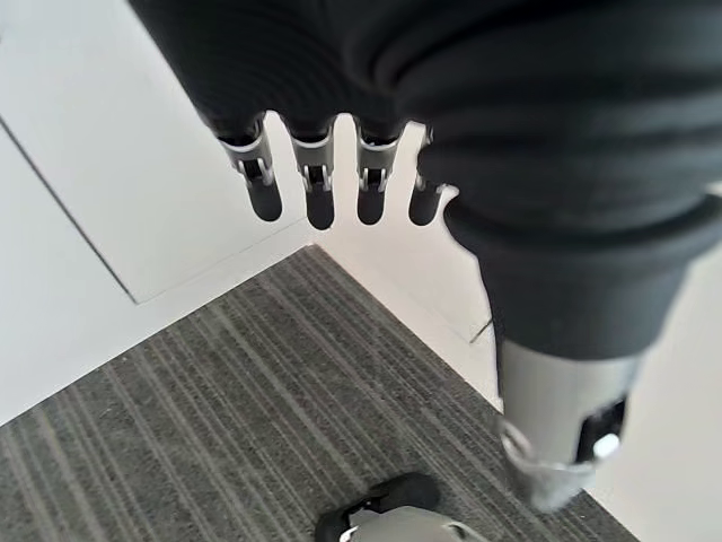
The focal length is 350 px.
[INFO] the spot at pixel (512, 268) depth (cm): 5.9
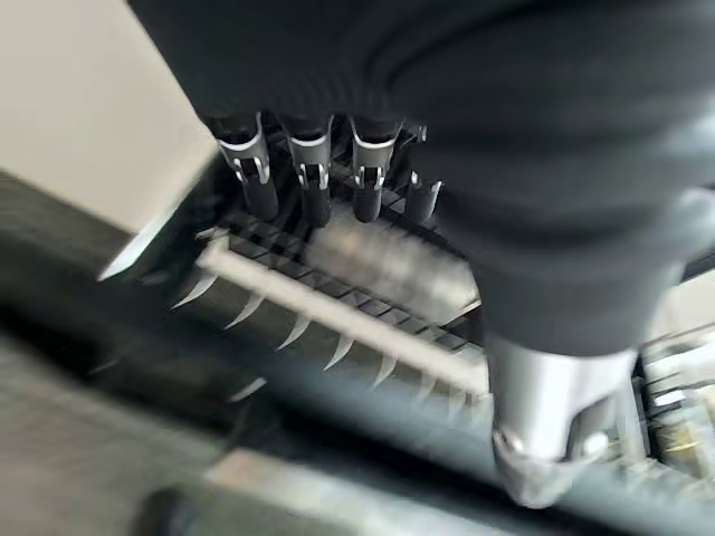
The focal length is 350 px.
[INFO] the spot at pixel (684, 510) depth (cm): 13.3
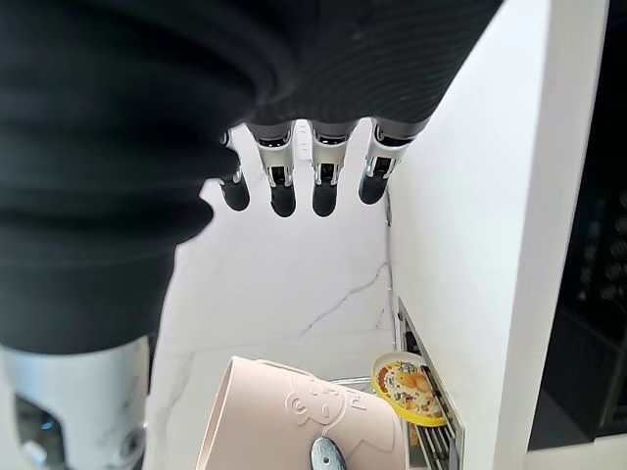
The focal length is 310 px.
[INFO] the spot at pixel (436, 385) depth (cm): 51.8
